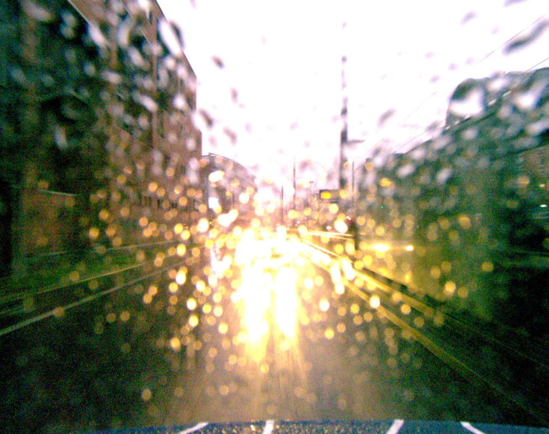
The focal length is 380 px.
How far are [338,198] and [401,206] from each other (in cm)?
1124

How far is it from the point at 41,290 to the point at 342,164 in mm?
13856

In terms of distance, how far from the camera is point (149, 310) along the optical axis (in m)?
7.88

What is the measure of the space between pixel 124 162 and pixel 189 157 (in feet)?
63.3

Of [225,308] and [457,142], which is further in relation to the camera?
[457,142]

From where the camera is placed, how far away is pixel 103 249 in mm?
23378

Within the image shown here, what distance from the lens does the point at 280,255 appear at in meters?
16.1

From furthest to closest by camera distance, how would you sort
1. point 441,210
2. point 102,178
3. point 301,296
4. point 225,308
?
1. point 102,178
2. point 301,296
3. point 225,308
4. point 441,210

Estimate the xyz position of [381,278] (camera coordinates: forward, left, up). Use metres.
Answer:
(9.06, -2.55, -1.48)

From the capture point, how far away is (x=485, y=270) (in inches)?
253

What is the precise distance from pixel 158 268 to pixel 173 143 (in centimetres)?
1309

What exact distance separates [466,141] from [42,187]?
69.2 metres

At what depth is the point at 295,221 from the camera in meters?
45.4

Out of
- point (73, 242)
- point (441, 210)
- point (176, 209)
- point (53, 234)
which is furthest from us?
point (176, 209)

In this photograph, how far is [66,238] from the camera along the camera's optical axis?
2048 centimetres

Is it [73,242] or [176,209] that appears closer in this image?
[73,242]

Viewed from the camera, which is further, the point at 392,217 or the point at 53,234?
the point at 53,234

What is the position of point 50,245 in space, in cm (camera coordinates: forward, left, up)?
(1909, 1130, -144)

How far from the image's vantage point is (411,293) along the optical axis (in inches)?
279

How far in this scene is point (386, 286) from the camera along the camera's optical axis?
8.69 metres

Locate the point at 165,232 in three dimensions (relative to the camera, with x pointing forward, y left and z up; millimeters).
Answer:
(35653, 10182, -1478)

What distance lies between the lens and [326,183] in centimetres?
1927

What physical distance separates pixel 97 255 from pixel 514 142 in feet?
69.3
